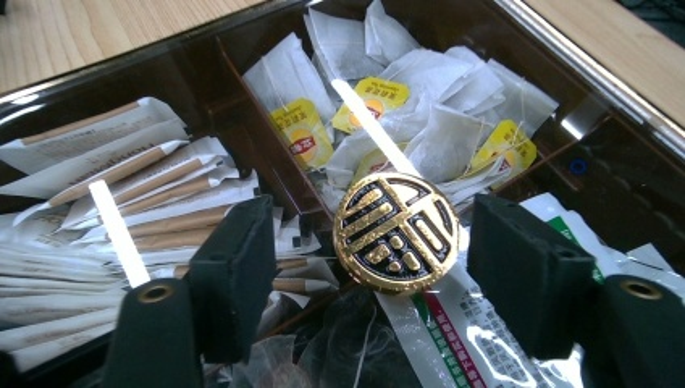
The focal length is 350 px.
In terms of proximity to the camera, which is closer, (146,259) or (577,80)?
(146,259)

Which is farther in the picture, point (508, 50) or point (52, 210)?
point (508, 50)

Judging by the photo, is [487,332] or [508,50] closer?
[487,332]

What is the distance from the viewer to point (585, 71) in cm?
15.1

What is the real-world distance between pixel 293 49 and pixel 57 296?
0.435 feet

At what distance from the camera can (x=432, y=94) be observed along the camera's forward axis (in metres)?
0.154

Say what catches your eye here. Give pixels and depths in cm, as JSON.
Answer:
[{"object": "round gold-and-black knob", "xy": [396, 231], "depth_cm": 8.6}]

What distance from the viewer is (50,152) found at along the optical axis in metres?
0.137

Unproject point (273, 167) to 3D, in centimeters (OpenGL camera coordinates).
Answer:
(-3.3, 1.3, -17.3)

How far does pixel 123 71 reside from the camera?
14.5cm

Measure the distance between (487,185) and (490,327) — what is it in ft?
0.179

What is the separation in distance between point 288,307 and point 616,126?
0.497 ft

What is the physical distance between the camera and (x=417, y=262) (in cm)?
8.9

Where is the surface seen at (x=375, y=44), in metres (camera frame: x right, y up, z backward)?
(0.017, 0.076, -0.179)

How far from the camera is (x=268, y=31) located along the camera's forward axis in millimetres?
169

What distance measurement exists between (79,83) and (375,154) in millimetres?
121

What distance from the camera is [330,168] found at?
0.460 feet

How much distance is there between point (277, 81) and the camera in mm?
167
